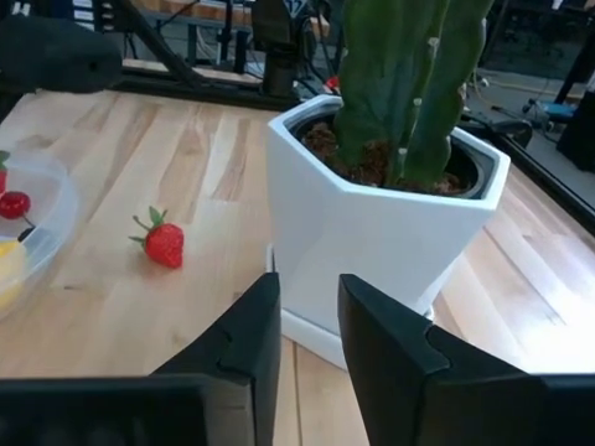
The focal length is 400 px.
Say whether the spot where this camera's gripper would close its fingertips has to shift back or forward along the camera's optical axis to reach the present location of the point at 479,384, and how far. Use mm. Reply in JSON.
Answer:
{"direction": "back", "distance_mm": 59}

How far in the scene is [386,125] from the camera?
0.221 m

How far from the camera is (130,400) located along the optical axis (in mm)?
36

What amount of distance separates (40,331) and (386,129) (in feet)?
0.800

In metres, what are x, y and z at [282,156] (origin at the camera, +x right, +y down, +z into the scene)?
(-0.009, -0.037, 0.225)

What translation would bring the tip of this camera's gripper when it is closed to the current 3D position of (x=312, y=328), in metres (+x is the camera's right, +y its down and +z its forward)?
(0.004, 0.050, 0.153)

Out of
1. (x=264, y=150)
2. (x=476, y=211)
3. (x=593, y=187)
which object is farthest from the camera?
(x=593, y=187)

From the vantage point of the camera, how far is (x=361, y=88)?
8.48 inches

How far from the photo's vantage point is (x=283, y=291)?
0.270 m

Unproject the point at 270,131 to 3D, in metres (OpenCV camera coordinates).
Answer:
(-0.015, -0.052, 0.230)

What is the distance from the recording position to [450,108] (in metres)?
0.209

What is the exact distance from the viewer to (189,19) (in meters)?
1.465

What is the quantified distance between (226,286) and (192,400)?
28.1 centimetres

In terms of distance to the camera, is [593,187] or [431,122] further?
[593,187]

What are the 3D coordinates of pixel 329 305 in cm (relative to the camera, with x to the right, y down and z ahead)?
(1.9, 5.0, 24.6)

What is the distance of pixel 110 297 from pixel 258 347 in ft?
0.826

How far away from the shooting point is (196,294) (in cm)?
30.0

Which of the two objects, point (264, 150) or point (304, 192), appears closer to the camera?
point (304, 192)

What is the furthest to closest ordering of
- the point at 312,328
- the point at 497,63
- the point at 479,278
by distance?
the point at 497,63
the point at 479,278
the point at 312,328

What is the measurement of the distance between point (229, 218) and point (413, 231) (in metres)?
0.222

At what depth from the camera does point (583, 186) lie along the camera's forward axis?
275.2cm

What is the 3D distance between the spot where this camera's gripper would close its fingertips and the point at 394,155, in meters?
0.128

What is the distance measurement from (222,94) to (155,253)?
38.9 cm

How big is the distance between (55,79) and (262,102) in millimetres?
455

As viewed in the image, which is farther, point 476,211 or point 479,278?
point 479,278

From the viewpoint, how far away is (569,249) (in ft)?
1.441

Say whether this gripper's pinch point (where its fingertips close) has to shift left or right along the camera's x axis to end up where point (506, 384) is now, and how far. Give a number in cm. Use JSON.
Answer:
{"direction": "right", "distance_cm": 1.6}
